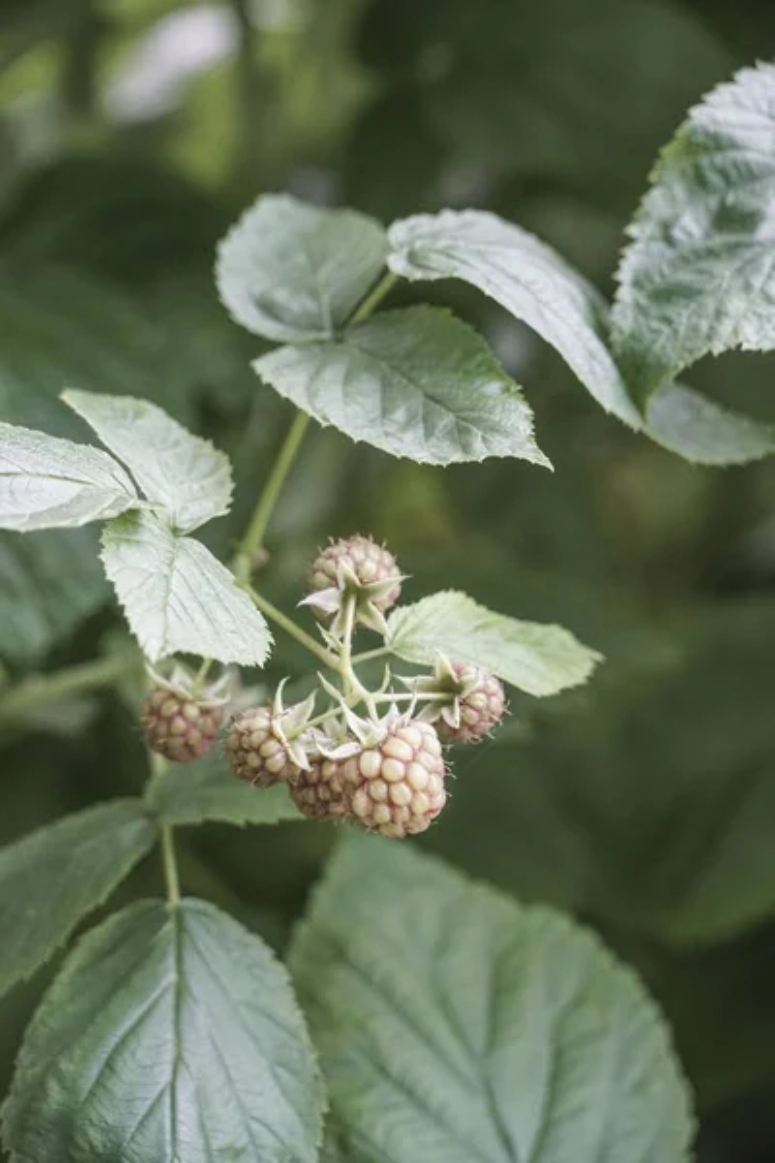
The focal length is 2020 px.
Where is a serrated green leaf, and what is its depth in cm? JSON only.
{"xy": [409, 388], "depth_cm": 31.9}
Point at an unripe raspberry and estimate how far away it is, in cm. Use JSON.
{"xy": [398, 780], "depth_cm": 27.8}
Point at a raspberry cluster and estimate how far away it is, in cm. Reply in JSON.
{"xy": [340, 739], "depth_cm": 29.1}
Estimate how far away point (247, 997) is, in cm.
32.3
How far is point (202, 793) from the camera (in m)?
0.34
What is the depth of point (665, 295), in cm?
33.5
